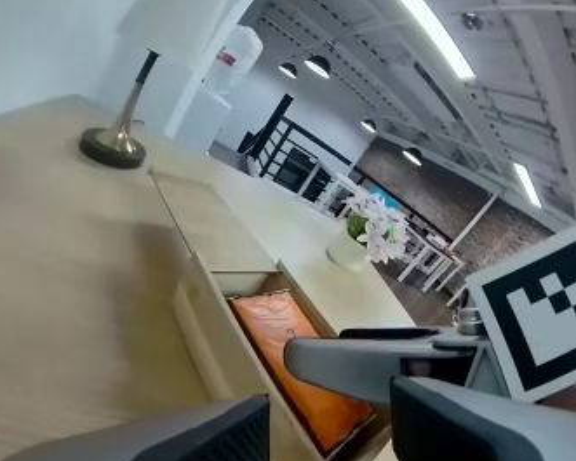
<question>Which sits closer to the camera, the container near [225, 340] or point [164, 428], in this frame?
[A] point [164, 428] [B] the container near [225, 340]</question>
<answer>A</answer>
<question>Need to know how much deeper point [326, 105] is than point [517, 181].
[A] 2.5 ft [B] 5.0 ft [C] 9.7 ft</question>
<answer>B</answer>
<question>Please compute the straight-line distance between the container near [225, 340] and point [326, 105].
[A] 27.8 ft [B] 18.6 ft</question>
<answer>B</answer>
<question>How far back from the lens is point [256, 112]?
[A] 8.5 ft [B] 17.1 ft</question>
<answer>B</answer>
